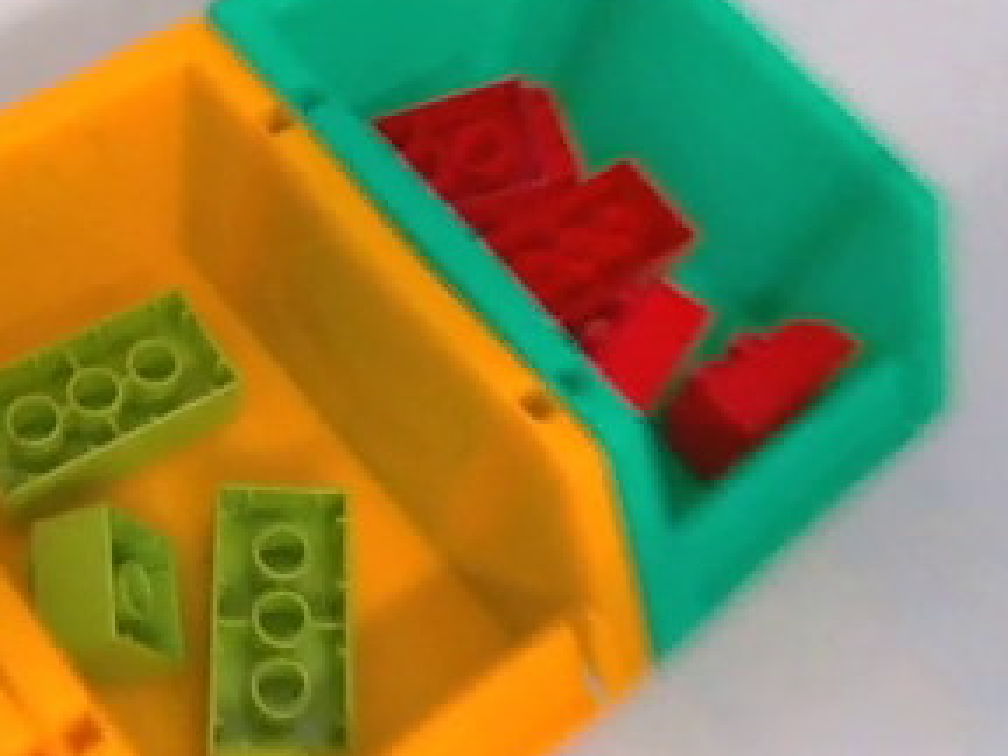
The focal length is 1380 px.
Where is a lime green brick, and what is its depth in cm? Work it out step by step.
Pixel: (103, 572)
Opposite edges: (97, 505), (115, 679)
Size in pixels = sqrt((115 - 97)^2 + (679 - 505)^2) = 175 px
True size ≈ 4.0 cm
Depth = focal length * true size / size in pixels = 1380 * 4.0 / 175 = 31.5 cm
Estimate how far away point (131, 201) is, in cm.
33.5
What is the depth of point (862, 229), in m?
0.35
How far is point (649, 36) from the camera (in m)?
0.37
